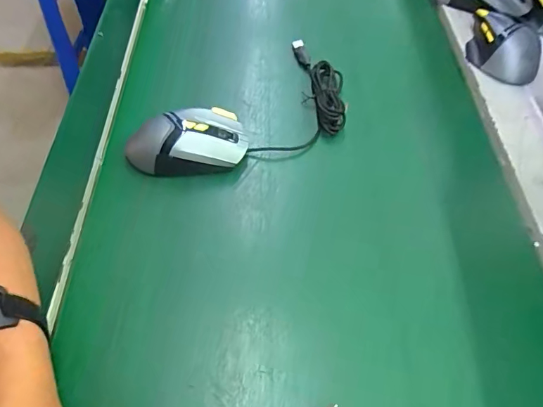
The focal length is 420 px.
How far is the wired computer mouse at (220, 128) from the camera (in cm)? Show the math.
Opposite edges: (148, 175), (340, 72)
True size ≈ 22.9 cm
Apparent size = √((340 − 148)² + (175 − 72)²) = 218 px
Depth = focal length × true size / apparent size = 420 × 22.9 / 218 = 44.1 cm
